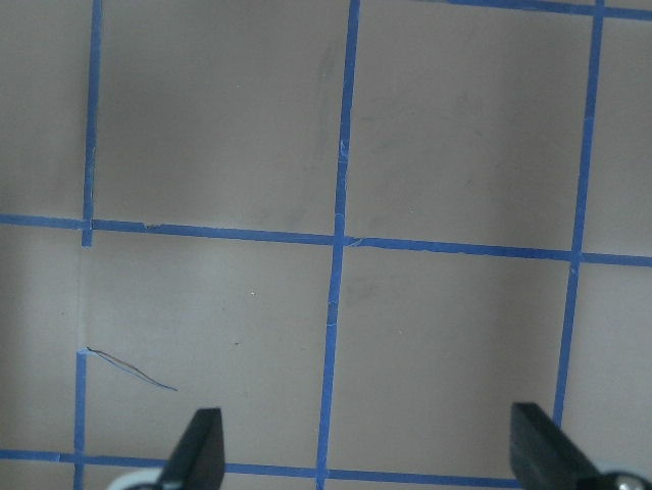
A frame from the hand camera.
Looking through the camera, the point at (157, 427) is about 482 mm away.
In this image, the depth of the point at (263, 284) is roughly 471 mm.
The image puts the point at (570, 427) at a depth of 487 mm.
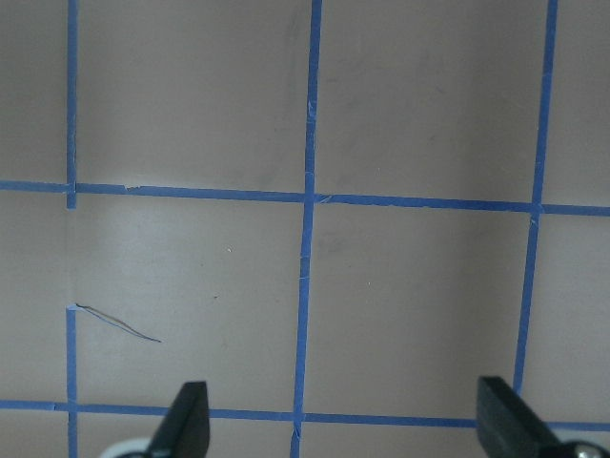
Looking through the camera, the point at (438, 363) is about 481 mm away.
In this image, the depth of the point at (508, 359) is roughly 481 mm.
The image puts the point at (575, 165) at a depth of 459 mm.
